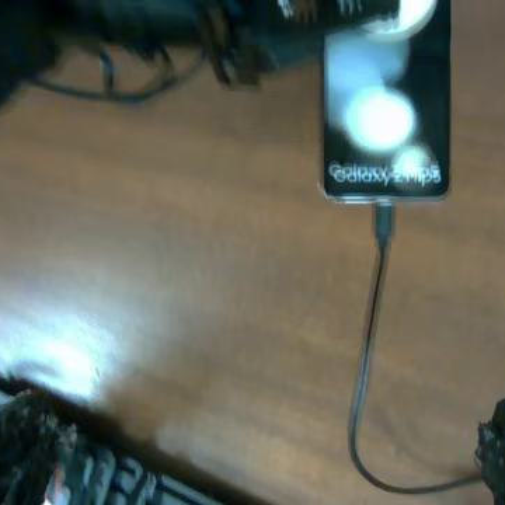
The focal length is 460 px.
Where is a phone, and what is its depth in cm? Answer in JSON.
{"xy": [386, 58], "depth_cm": 24.5}
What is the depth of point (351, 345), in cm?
38.5
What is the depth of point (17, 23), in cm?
20.2
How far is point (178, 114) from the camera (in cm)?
48.4
